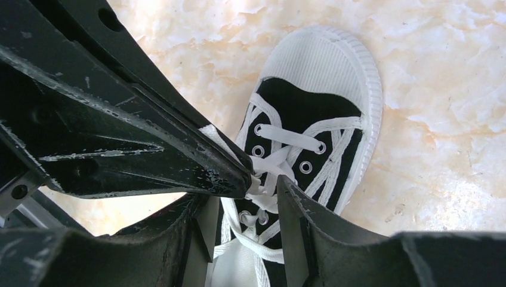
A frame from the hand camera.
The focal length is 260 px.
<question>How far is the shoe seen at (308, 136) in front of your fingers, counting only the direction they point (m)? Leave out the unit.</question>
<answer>0.036</answer>
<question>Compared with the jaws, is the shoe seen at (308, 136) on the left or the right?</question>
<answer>right</answer>
